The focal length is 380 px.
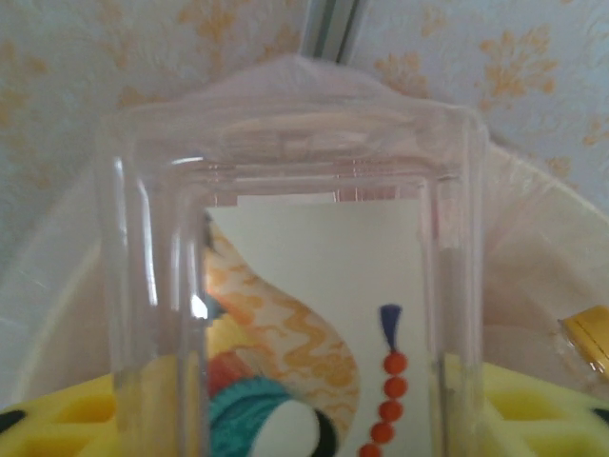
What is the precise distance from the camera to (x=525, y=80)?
0.263m

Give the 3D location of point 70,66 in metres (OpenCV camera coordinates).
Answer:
(-0.123, -0.087, 0.199)

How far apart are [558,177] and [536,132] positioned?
4.0cm

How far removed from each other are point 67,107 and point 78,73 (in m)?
0.021

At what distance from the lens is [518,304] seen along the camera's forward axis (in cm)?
22.0

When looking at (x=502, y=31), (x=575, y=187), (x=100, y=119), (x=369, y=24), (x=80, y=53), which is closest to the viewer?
(x=80, y=53)

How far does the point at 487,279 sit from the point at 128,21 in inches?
10.07

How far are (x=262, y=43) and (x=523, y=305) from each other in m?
0.264

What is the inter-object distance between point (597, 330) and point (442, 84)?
0.221 m

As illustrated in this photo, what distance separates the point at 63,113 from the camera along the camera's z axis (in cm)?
21.4

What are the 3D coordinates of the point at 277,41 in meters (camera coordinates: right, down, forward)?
(-0.019, -0.156, 0.309)

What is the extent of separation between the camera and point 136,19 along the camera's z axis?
207 mm

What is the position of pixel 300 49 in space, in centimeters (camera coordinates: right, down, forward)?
(0.0, -16.4, 34.0)

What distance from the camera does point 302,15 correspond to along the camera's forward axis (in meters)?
0.308

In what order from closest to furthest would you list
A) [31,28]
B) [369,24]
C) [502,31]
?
[31,28]
[502,31]
[369,24]

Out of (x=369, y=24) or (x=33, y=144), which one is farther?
(x=369, y=24)

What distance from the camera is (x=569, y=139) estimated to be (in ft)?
0.870

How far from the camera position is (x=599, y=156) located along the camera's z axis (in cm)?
25.8

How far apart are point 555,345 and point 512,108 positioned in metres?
0.185

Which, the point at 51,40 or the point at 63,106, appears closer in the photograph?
the point at 51,40

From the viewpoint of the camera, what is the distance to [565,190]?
0.184 m

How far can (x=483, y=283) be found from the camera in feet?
0.743

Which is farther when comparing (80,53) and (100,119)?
(100,119)
